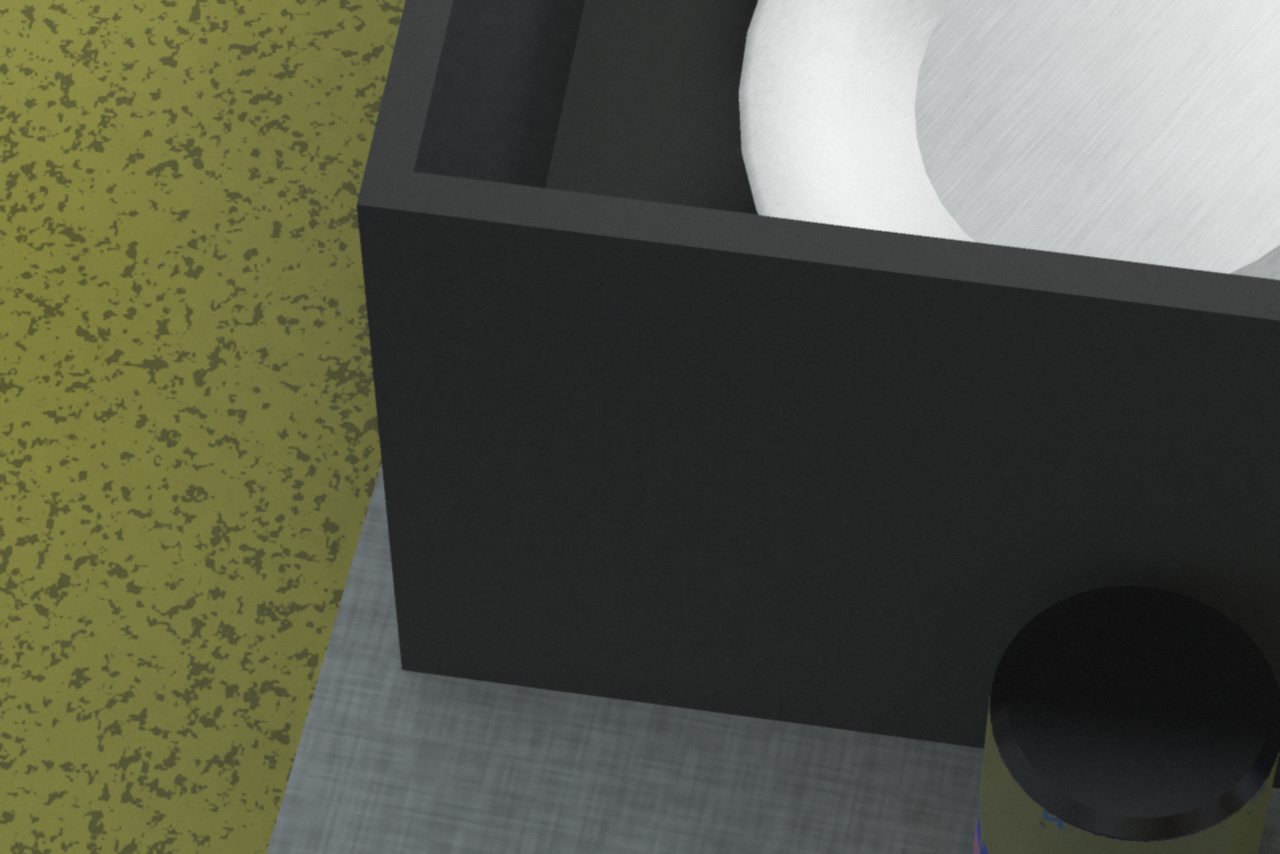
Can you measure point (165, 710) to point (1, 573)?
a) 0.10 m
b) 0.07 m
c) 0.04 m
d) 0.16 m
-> b)
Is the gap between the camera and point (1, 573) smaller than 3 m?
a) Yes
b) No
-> a)
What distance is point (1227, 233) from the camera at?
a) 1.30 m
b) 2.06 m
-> a)
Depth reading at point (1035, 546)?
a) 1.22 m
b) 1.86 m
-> a)
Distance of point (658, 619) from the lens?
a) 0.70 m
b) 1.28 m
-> b)
